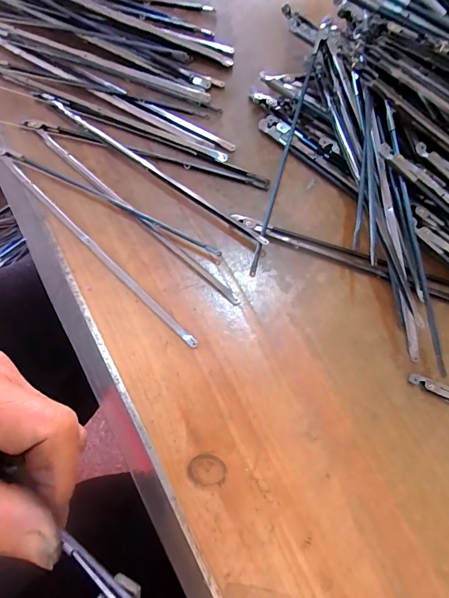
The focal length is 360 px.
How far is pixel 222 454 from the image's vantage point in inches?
7.84

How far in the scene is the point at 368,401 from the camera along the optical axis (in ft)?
0.67

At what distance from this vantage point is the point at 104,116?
24.8 centimetres

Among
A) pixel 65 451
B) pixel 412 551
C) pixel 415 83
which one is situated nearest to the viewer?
pixel 65 451

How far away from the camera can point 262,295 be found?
0.727 ft

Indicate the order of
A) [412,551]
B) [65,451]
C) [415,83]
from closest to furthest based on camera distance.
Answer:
[65,451] → [412,551] → [415,83]

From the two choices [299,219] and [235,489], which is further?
[299,219]

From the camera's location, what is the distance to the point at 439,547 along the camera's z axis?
0.610 ft

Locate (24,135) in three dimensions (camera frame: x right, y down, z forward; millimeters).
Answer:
(-135, -111, 248)

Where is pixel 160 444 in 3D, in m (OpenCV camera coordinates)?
(-0.036, 0.082, 0.200)

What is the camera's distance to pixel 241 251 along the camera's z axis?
22.8cm

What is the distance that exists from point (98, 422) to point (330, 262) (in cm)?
70.3

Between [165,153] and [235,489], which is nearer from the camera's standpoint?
[235,489]

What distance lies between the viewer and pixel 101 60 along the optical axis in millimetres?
255

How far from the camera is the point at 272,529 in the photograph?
0.19 metres

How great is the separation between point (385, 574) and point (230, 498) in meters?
0.09

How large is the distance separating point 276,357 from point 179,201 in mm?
117

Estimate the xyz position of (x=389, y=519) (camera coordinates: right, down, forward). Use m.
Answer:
(0.088, 0.118, 0.190)

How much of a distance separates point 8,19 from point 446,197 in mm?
317

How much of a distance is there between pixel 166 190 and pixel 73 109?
0.289ft

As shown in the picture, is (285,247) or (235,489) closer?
(235,489)

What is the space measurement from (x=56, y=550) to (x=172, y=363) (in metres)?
0.10

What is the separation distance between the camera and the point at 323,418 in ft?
0.66
